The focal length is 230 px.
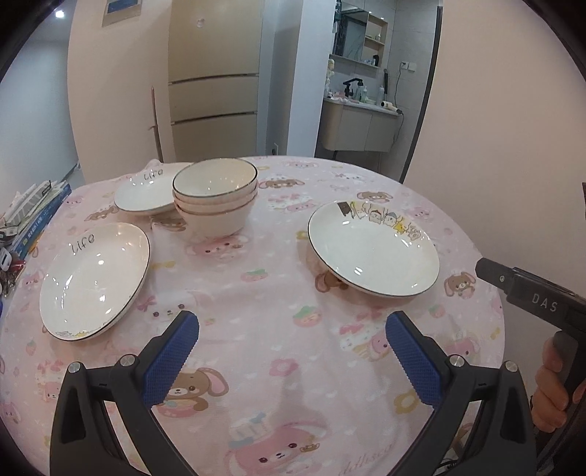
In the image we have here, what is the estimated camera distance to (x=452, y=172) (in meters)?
0.512

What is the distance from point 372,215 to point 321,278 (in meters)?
0.170

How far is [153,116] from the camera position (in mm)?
1149

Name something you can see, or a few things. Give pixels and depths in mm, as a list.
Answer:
- pink cartoon tablecloth (286, 366): 192 mm
- fridge (214, 81): 927 mm

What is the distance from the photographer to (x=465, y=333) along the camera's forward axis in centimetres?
22.3

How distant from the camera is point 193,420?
139 millimetres

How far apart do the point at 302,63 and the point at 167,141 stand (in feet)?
3.436

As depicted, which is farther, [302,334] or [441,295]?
[441,295]

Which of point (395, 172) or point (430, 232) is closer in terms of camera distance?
point (430, 232)

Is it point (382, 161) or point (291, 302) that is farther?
point (382, 161)

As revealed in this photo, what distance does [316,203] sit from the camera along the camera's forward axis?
40.9 cm

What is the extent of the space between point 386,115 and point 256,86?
1156mm

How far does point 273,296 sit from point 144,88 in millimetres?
1744

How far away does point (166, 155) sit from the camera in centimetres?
131.9

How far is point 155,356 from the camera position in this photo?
0.214 ft

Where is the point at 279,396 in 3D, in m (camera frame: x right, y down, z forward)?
(-0.012, 0.134, 0.170)

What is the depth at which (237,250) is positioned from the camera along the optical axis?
300mm

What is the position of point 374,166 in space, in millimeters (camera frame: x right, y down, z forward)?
(913, -906, 2306)
